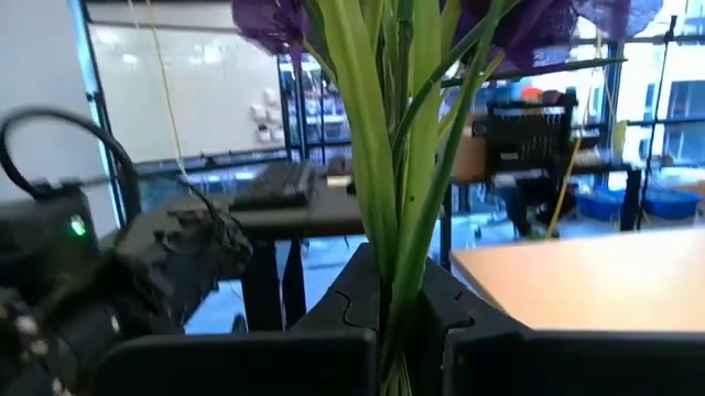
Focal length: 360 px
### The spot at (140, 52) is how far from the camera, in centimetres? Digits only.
236.2

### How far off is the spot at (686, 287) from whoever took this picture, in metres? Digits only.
0.636

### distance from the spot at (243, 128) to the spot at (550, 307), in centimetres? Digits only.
249.3

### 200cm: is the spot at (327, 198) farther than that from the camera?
No

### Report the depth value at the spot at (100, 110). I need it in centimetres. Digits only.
236.3

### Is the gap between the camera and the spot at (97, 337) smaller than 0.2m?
No

